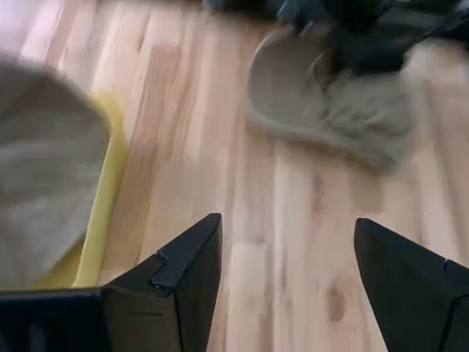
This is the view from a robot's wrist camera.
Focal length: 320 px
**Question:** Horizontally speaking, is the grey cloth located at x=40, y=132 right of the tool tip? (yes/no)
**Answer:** no

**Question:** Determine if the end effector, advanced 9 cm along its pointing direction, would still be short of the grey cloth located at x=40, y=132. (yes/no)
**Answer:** yes

